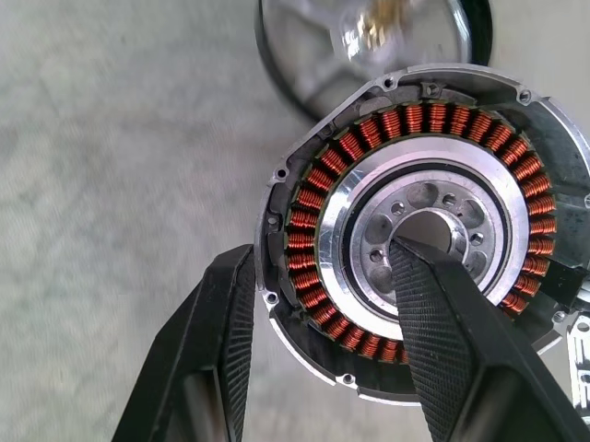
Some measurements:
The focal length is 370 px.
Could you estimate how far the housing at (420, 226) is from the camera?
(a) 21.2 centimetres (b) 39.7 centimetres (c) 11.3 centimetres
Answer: (c) 11.3 centimetres
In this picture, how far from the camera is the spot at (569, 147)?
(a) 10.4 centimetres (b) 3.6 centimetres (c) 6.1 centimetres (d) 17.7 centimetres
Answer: (a) 10.4 centimetres
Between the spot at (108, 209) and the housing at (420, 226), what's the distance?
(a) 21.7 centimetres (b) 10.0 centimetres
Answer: (b) 10.0 centimetres
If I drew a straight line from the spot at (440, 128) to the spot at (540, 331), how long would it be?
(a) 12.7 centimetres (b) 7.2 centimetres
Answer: (b) 7.2 centimetres
